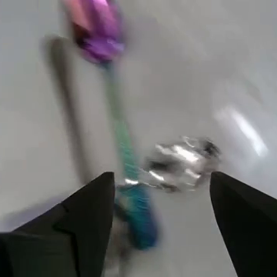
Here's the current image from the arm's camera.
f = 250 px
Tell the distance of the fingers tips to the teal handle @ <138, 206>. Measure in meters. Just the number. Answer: 0.071
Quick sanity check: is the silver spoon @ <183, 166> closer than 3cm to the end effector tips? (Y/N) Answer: N
